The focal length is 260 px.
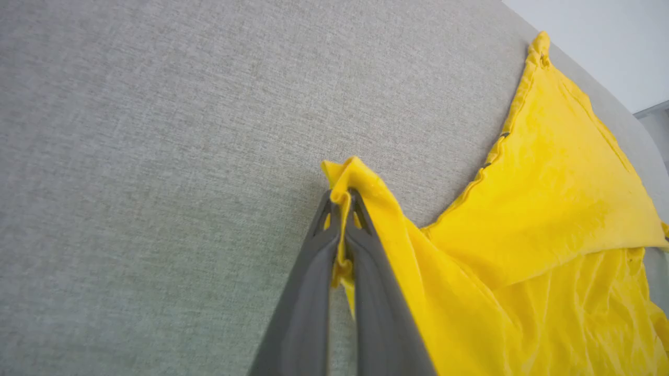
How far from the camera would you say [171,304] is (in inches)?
4.27

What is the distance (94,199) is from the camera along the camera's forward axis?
10.4 cm

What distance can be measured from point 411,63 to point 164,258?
0.20m

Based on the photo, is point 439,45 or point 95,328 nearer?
point 95,328

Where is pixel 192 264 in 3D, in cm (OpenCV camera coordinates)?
(-6.3, 3.9, 11.4)

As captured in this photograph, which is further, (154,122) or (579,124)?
(579,124)

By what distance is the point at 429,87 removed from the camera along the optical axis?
7.44 inches

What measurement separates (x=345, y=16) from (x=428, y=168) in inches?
4.72

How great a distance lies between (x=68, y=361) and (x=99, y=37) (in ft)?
0.47

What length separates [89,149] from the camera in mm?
107

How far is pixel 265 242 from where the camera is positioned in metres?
0.13

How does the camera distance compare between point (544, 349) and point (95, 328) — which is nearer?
point (95, 328)

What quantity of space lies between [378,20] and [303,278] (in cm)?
19.2

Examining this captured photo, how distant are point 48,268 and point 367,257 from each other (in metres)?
0.12

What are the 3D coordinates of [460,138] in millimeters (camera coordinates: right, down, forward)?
(95, -30, 188)

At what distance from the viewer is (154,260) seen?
0.11 m

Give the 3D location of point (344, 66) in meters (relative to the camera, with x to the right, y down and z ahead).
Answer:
(0.007, -0.072, 0.164)

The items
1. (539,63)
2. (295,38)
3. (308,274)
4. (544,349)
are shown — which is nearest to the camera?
(308,274)

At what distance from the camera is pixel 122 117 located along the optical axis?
0.373 feet

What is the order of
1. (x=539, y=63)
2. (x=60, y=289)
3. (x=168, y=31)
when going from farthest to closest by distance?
1. (x=539, y=63)
2. (x=168, y=31)
3. (x=60, y=289)

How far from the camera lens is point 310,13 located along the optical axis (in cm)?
16.5

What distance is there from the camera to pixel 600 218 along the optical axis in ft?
0.78

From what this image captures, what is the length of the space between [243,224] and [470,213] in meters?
0.15
